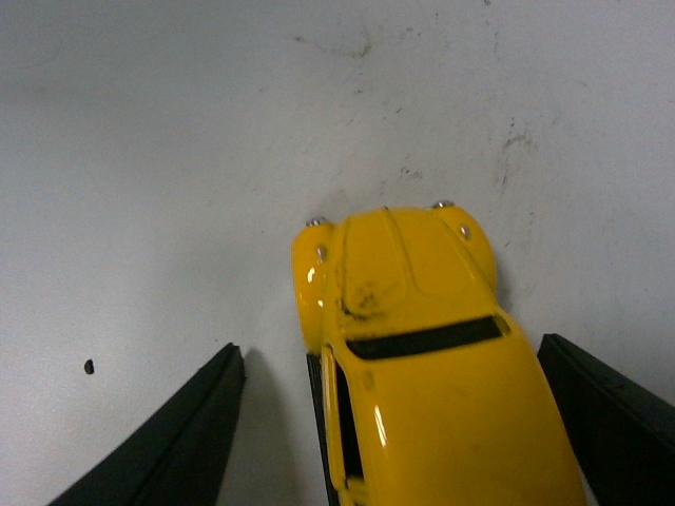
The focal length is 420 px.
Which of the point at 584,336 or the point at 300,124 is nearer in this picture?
the point at 584,336

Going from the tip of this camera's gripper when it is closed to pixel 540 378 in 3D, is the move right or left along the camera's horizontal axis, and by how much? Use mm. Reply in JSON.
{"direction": "right", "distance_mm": 30}

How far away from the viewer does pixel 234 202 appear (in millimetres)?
121

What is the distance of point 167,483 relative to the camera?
0.233ft

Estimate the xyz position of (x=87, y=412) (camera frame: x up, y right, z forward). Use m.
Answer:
(-0.037, -0.060, 0.099)

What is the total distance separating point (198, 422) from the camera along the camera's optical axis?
8.0 cm

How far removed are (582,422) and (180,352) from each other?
0.297ft

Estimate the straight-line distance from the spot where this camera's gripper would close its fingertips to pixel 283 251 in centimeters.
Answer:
3.7

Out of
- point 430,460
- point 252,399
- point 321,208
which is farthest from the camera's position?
point 321,208

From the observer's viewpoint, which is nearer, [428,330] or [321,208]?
[428,330]

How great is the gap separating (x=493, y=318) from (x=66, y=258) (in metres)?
0.109

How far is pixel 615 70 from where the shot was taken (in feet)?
0.493

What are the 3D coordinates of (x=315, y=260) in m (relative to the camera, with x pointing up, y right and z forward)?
(-0.001, -0.005, 0.096)

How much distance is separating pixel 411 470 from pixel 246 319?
58mm

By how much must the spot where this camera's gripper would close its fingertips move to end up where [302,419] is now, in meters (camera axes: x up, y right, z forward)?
(-0.016, -0.016, 0.000)

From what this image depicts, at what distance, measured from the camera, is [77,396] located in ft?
0.330

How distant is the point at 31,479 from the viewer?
9.5 cm

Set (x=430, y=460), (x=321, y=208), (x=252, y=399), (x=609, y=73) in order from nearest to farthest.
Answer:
(x=430, y=460), (x=252, y=399), (x=321, y=208), (x=609, y=73)

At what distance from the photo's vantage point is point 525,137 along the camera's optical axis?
0.138m

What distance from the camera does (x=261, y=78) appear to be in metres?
0.140

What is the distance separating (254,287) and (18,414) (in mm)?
63

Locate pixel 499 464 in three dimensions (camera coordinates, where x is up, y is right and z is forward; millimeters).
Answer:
(-34, 27, 69)

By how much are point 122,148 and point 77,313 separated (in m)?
0.051

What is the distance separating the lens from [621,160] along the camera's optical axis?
13.6 centimetres

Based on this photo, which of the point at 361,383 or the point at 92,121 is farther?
the point at 92,121

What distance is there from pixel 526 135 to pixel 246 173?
92 millimetres

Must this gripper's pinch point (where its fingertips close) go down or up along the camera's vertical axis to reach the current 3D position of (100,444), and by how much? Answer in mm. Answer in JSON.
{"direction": "down", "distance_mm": 21}
